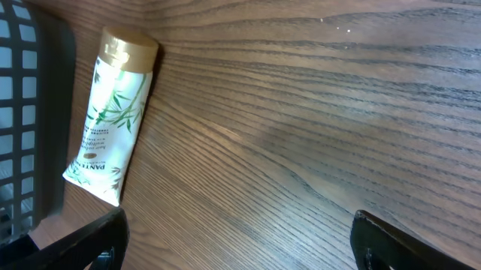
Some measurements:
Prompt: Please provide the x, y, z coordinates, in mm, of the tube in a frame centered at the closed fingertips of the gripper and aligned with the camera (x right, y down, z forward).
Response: (-155, 5, 170)

